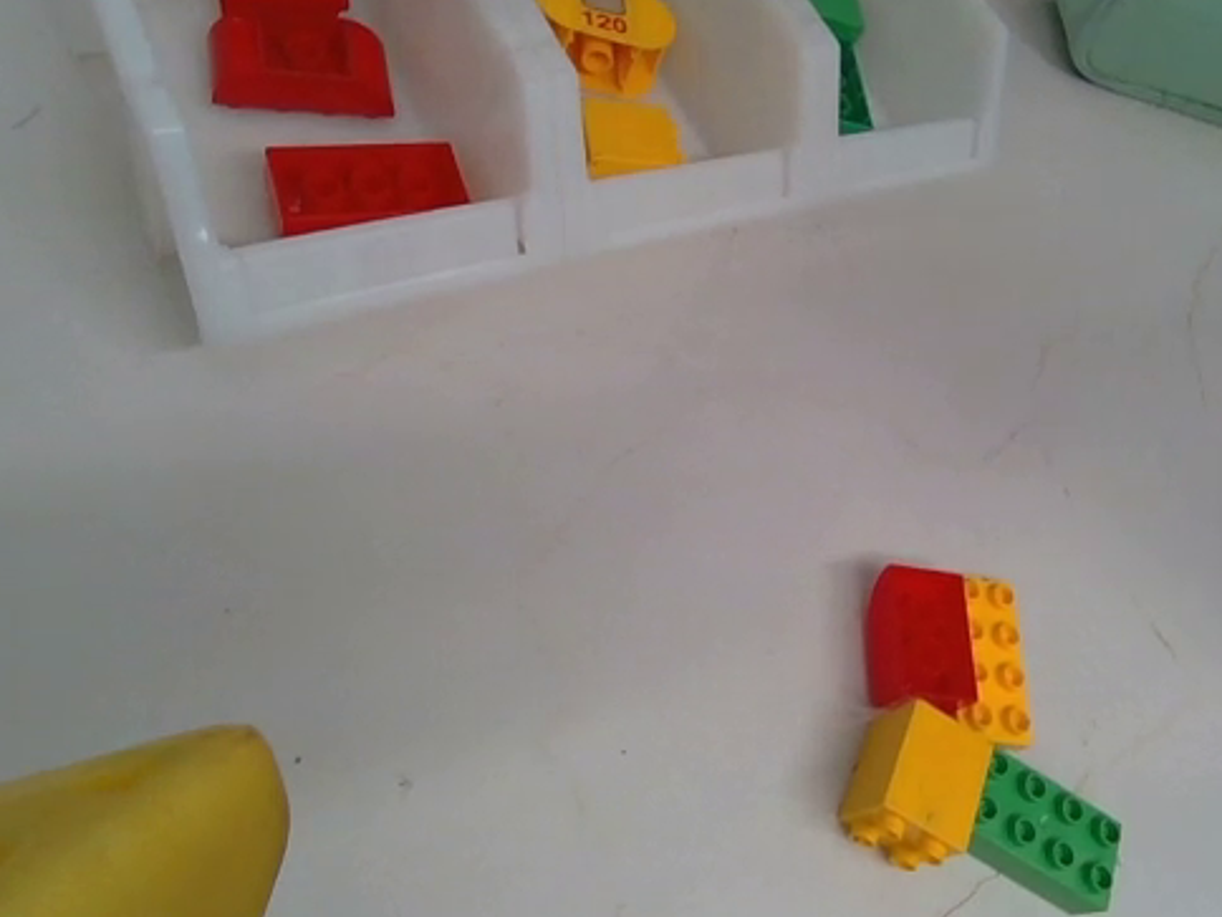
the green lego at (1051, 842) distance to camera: 33.2 cm
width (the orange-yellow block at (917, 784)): 4.0 cm
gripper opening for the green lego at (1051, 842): 3.5 cm
